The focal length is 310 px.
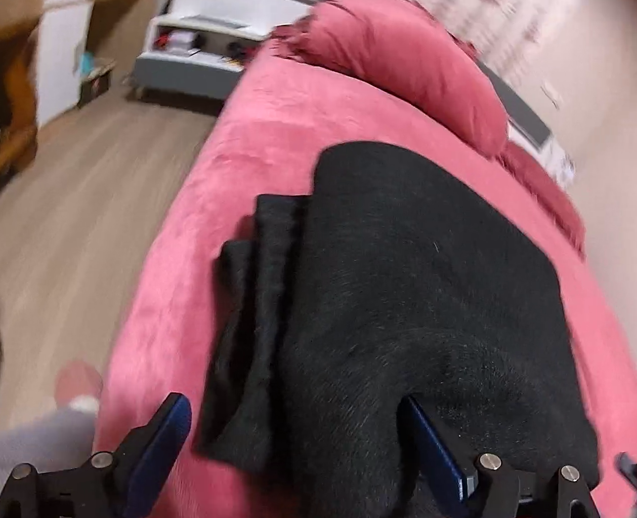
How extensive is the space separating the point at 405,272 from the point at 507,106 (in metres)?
2.231

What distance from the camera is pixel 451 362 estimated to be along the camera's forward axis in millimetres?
107

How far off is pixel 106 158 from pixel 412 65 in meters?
1.058

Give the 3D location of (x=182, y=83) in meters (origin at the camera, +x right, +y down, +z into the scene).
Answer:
(-0.589, -0.836, 1.160)

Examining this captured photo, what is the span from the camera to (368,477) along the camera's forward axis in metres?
0.075

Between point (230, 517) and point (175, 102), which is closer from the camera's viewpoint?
point (230, 517)

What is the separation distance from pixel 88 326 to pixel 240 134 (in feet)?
1.712

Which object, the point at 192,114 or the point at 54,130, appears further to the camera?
the point at 192,114

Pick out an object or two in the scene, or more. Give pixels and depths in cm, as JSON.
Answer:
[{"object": "pink pillow", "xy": [408, 53], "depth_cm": 78.5}, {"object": "folded black fleece garment", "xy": [398, 322], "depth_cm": 11.4}, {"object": "pink plush bed", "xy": [207, 200], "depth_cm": 22.3}]

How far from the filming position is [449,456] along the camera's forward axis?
64mm

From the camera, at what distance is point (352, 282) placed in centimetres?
11.9

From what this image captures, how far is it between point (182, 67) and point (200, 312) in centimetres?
141.7

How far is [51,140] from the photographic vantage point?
82.2cm

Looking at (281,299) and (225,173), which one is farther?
(225,173)

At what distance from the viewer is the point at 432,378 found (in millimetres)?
103

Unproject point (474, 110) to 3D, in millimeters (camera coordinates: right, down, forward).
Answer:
(556, -546, 913)

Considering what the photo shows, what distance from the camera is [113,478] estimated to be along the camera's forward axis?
0.154ft

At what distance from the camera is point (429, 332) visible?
4.48 inches
